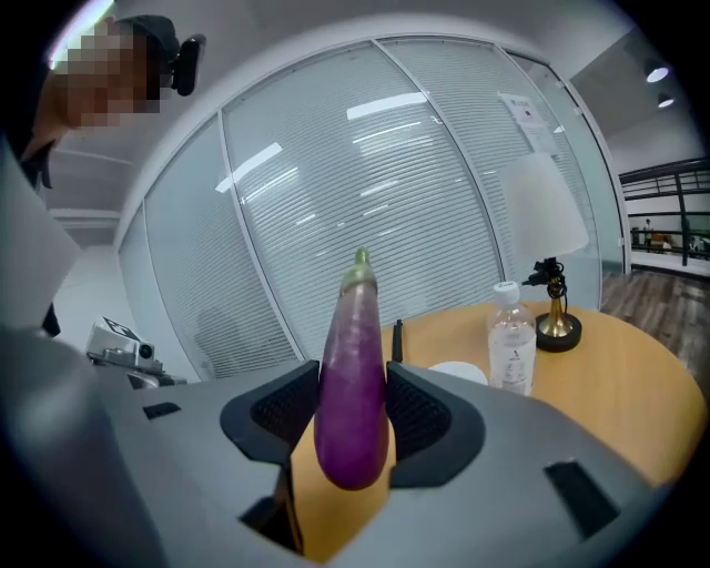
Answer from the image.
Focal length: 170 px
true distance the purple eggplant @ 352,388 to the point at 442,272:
72.3 centimeters
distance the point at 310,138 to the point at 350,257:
62.7 centimeters
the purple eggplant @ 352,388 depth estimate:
9.5 centimeters
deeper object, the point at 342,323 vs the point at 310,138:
the point at 310,138
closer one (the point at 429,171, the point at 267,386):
the point at 267,386
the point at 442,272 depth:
69.4 centimeters
